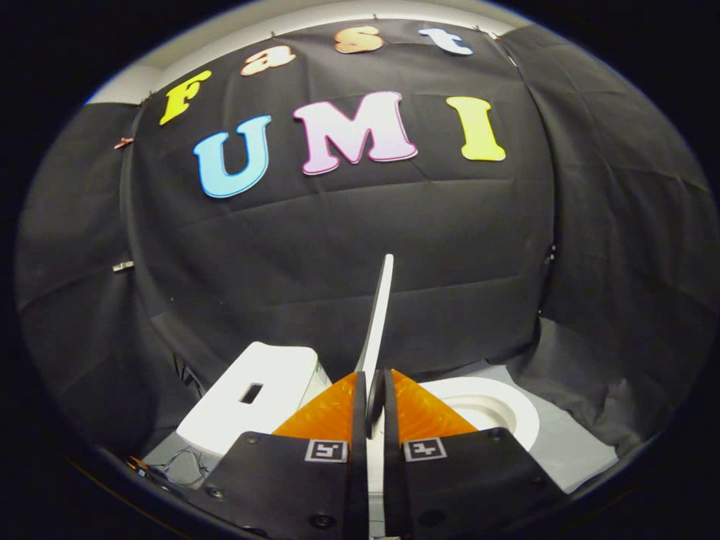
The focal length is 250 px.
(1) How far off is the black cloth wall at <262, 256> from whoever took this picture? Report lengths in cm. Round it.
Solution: 77
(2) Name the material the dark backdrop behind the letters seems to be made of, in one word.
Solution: Fabric
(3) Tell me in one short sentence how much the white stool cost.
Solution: I can't tell the stool's price from a photo.
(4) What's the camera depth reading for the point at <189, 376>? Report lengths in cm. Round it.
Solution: 92
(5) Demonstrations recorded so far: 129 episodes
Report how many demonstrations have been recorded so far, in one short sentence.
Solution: So far, 129 episodes have been recorded.
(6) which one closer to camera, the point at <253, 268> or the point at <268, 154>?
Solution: point at <268, 154>
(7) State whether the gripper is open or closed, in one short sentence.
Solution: The gripper looks closed or nearly closed.
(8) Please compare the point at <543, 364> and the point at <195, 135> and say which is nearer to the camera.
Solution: point at <195, 135>
